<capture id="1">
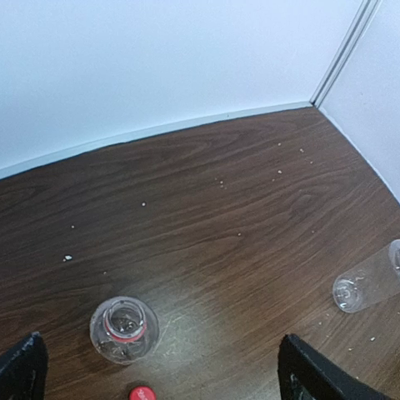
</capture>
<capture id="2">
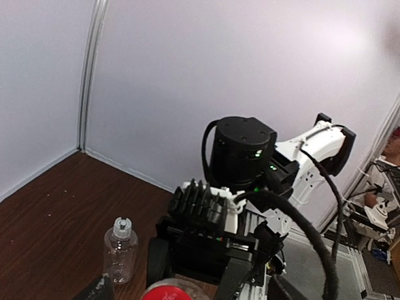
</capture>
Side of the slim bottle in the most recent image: left.
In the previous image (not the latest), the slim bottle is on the right.
